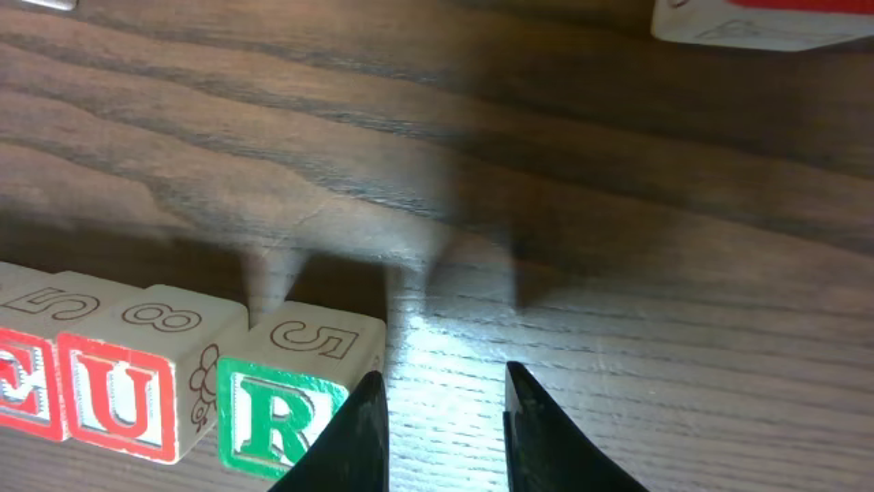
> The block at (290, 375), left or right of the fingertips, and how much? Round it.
Left 3 cm
